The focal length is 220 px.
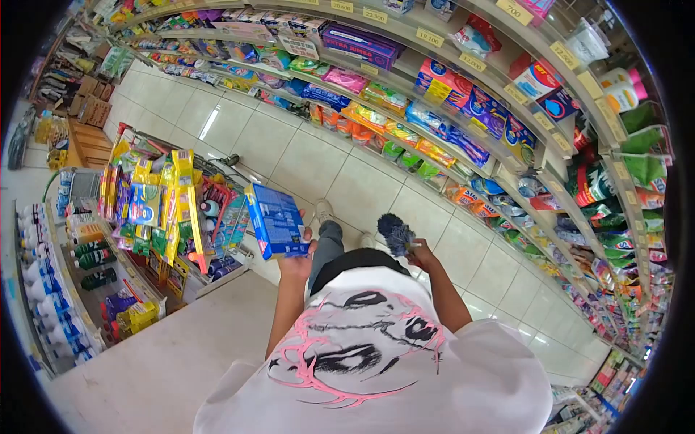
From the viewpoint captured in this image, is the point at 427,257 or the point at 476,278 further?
the point at 476,278

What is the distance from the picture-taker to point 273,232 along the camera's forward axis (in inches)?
14.50

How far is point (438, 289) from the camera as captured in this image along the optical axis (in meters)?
0.503

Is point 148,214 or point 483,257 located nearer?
point 148,214

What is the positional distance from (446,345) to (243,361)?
1.089 ft

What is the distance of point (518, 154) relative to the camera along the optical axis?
474mm

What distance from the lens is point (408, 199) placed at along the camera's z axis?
1.343 meters

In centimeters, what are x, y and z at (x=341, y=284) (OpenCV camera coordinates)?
(0.4, 14.2, 46.0)

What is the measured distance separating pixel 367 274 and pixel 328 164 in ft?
3.403

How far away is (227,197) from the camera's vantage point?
71.0 centimetres

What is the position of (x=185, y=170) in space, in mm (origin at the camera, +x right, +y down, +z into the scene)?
(-470, -143, 552)

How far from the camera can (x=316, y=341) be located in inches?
11.55

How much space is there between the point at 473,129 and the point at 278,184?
120.1 centimetres

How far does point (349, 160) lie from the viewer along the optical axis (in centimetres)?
138.4

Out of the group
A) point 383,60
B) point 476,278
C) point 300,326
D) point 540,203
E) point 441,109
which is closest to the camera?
point 300,326

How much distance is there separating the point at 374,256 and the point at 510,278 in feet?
4.862

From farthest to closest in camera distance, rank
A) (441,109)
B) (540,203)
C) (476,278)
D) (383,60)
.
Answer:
(476,278) → (540,203) → (441,109) → (383,60)

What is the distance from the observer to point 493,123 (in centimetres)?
45.8

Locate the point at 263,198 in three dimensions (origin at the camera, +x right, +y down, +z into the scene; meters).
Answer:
(-0.137, -0.034, 0.382)

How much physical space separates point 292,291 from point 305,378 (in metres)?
0.229

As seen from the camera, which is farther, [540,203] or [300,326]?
[540,203]

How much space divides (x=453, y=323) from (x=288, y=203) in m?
0.424

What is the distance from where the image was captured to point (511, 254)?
126.7cm
